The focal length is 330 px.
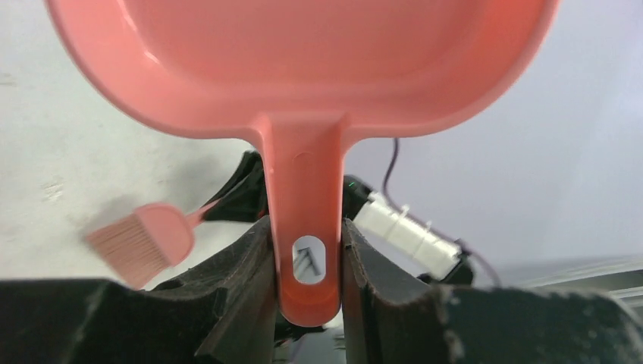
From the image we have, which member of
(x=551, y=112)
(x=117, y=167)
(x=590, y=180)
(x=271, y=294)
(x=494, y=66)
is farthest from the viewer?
(x=590, y=180)

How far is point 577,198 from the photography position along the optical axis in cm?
83.1

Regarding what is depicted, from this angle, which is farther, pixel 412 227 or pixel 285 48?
pixel 412 227

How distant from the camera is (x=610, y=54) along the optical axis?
2.298 ft

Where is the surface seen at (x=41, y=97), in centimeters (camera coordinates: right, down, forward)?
(-36.4, -11.6, 42.4)

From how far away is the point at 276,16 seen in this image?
10.9 cm

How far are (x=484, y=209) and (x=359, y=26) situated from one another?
880mm

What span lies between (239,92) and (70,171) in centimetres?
43.6

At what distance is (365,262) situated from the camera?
9.2 cm

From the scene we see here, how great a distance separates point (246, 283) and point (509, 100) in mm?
845

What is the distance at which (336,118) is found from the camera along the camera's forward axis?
10.2 cm

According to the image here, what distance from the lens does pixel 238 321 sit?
8.2cm

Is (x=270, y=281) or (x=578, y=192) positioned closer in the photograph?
(x=270, y=281)

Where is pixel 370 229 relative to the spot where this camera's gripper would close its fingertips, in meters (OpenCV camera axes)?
(0.089, 0.055, 0.396)

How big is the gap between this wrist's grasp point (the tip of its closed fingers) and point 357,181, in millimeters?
420

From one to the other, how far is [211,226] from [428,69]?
1.956ft

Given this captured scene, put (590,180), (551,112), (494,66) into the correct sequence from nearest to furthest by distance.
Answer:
(494,66)
(551,112)
(590,180)

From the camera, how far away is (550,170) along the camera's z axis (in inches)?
31.94

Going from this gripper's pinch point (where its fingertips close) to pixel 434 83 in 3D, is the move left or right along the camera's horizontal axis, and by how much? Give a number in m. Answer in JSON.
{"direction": "right", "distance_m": 0.045}

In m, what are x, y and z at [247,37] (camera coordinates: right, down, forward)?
(-0.025, -0.051, 0.112)

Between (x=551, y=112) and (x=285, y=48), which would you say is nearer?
(x=285, y=48)

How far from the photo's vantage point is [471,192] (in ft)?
2.81

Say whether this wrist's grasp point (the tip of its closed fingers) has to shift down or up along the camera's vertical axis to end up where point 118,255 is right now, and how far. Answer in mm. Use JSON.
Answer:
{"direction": "down", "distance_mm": 79}

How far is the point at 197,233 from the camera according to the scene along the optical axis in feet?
1.99

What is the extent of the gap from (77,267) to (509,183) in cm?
90.6

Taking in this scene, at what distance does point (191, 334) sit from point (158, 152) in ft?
1.94

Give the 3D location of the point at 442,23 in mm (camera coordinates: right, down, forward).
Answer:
(41, -54, 109)
